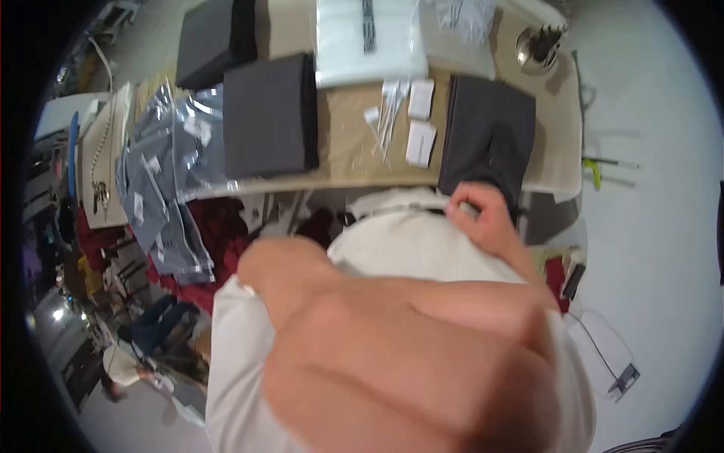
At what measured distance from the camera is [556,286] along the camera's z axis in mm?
794

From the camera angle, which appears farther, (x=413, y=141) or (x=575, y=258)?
(x=575, y=258)

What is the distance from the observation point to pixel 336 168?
2.033 ft

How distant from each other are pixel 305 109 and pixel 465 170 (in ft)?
1.399

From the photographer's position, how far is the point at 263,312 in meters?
0.114

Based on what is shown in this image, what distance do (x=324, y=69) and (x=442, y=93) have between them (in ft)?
1.072

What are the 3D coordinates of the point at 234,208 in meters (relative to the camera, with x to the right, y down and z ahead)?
(-0.626, -0.105, 0.854)

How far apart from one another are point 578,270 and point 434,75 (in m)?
0.977

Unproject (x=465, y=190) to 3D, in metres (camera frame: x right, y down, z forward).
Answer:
(0.115, -0.056, 0.297)

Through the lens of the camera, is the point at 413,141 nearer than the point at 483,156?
No

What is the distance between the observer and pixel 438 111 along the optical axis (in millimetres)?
558

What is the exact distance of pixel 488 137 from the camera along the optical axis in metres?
0.486

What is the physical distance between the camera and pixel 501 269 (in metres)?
0.271

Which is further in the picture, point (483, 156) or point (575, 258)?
point (575, 258)

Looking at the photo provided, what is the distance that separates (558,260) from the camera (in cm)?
79.5

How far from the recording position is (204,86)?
17.87 inches

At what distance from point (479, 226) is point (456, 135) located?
0.310m

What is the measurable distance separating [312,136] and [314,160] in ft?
0.215

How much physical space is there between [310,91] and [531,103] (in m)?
0.581

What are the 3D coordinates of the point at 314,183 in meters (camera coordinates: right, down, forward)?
(-0.187, -0.139, 0.635)

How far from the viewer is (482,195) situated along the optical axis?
289 millimetres
